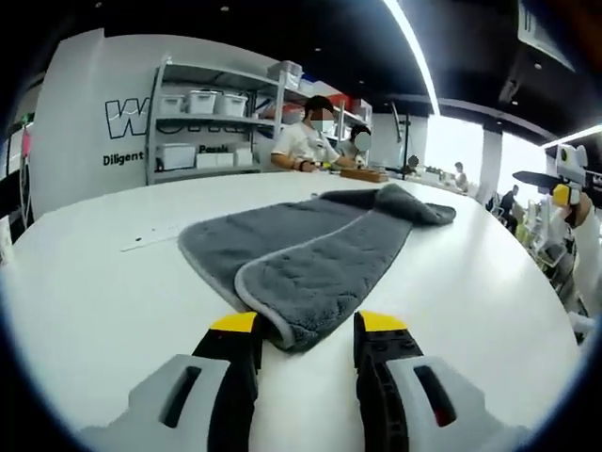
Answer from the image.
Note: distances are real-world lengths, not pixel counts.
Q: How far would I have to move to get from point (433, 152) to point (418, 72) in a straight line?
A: 2.631 meters
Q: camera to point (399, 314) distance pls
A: 0.137 meters
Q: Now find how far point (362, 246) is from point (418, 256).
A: 0.084 meters
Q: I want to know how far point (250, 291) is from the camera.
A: 0.141 meters
